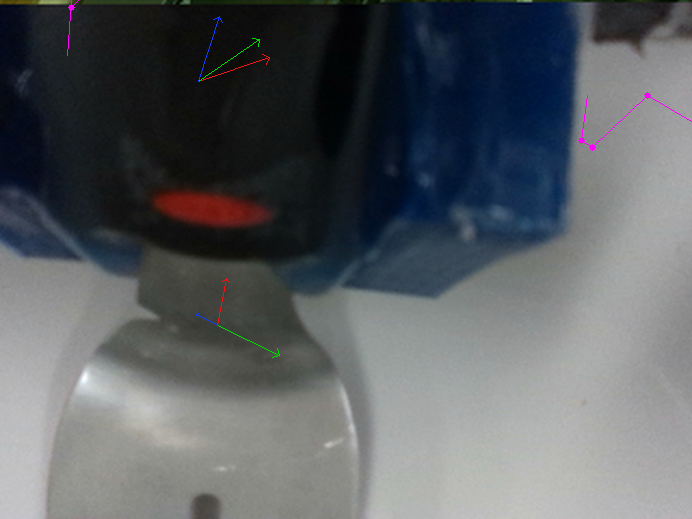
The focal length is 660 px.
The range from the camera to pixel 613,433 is 4.6 in.
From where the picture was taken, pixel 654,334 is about 4.4 in away.
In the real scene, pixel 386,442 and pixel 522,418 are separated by 0.9 in, point to point.
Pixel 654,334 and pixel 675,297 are 0.3 in apart.
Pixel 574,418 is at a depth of 4.5 in.
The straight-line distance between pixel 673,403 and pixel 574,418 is 0.7 in.
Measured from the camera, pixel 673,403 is 4.6 in away.
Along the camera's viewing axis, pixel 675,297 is 4.3 in out.
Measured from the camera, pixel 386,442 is 4.5 in away.
